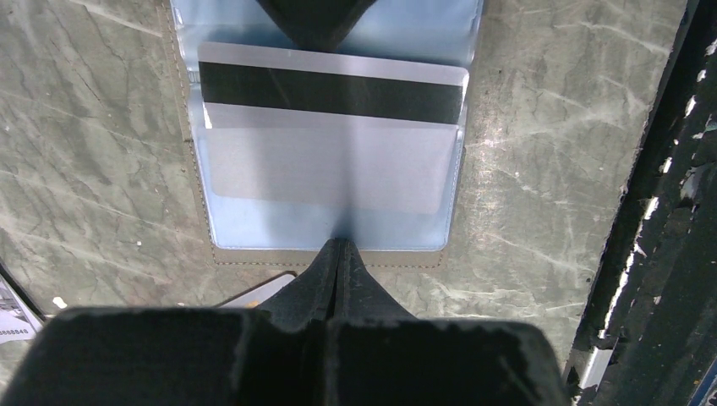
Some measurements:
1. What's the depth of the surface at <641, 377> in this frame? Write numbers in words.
nineteen centimetres
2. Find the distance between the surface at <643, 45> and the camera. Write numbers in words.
twelve centimetres
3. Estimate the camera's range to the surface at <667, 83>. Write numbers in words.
thirteen centimetres
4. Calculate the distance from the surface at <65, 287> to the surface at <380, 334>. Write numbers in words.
twenty centimetres
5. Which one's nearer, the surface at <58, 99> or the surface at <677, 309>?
the surface at <58, 99>
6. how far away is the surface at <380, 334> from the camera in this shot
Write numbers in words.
three centimetres
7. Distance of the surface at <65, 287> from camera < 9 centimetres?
nope
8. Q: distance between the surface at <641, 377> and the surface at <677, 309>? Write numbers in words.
five centimetres
